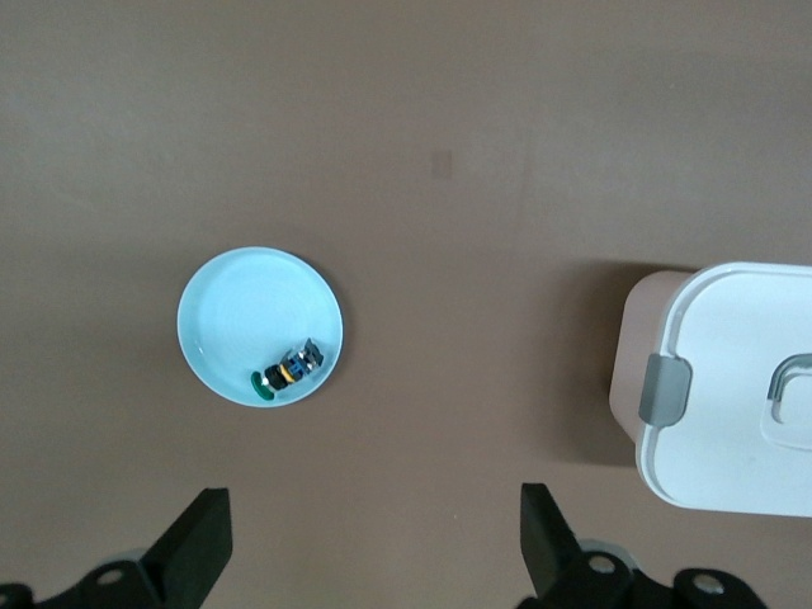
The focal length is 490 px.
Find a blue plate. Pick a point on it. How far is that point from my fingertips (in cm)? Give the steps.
Where the fingertips would meet: at (379, 495), depth ≈ 16.4 cm
Blue plate: at (251, 305), depth ≈ 56.0 cm
Forward = object depth − fingertip depth = 56.0 − 16.4 = 39.6 cm
Right of the fingertips ≈ -17.0 cm
Down from the fingertips ≈ -6.8 cm
Straight-line distance = √(forward² + right² + down²) = √(39.6² + (-17.0)² + (-6.8)²) = 43.6 cm
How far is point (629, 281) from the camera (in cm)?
56.7
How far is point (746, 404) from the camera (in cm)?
43.2
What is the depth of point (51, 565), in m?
0.62
